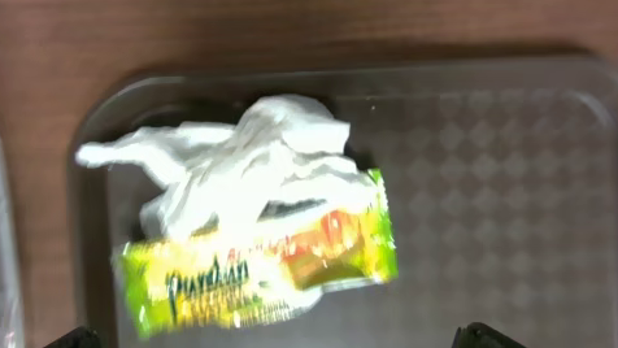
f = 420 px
Estimate depth: the surface at (318, 147).
[A] 9.0 cm
[B] 19.2 cm
[C] 4.3 cm
[D] 40.8 cm
[B] 19.2 cm
Find out if the surface at (484, 194) is farther than 32 cm from the camera
[A] Yes
[B] No
[B] No
Along the viewing direction, how far away is the surface at (580, 46)?
[A] 67.6 cm
[B] 47.5 cm
[C] 33.5 cm
[D] 23.5 cm
[D] 23.5 cm
What depth would a depth sensor at the camera report for the surface at (295, 79)?
[A] 39.5 cm
[B] 11.4 cm
[C] 21.3 cm
[C] 21.3 cm
For this image, is the surface at (333, 160) less than 10 cm away from the camera?
[A] No
[B] Yes
[A] No
